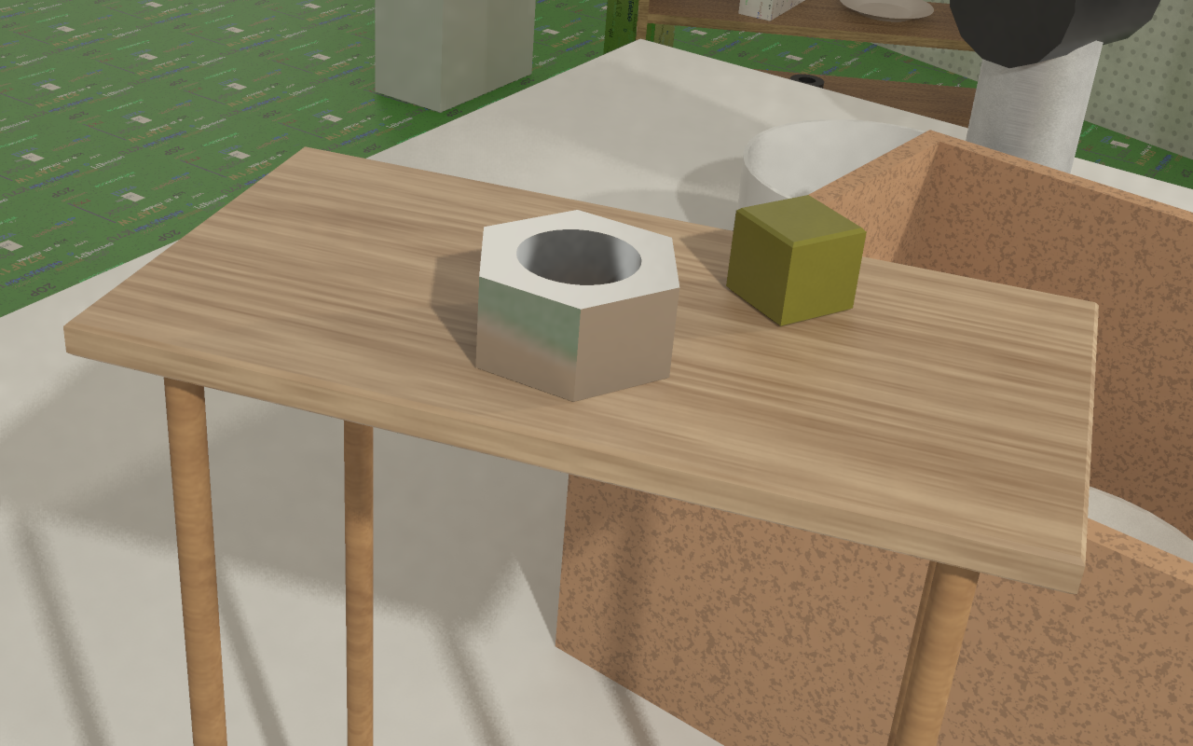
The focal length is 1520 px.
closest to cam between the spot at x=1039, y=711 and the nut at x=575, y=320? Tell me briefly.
That's the nut at x=575, y=320.

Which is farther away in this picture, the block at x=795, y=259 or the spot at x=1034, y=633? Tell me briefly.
The more distant is the spot at x=1034, y=633.

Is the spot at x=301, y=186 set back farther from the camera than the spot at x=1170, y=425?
no

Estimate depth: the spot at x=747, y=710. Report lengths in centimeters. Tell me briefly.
Approximately 62.5 centimetres.

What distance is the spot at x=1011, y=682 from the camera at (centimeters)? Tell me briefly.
Its depth is about 53.6 centimetres.

